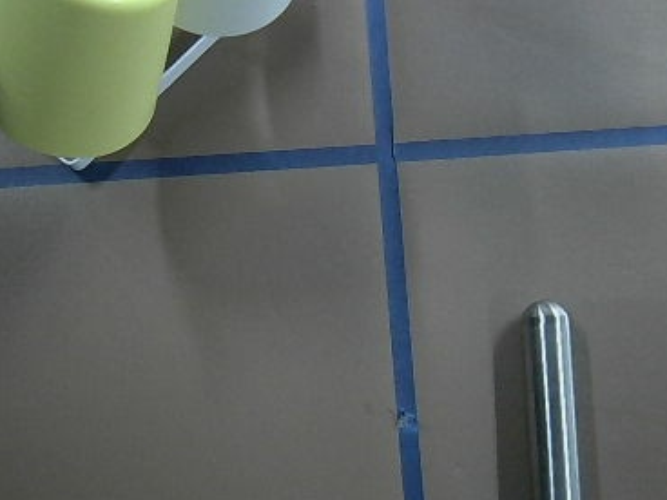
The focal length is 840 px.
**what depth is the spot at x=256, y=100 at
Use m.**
I'd estimate 0.428 meters.

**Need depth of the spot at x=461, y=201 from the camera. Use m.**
Depth: 0.426 meters.

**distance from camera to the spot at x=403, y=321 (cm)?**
I'd estimate 41.7 centimeters.

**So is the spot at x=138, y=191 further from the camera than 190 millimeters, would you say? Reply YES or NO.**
YES

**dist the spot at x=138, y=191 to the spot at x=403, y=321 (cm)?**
Looks like 14.6 centimeters.

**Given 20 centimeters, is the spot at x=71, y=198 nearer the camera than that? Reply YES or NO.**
NO

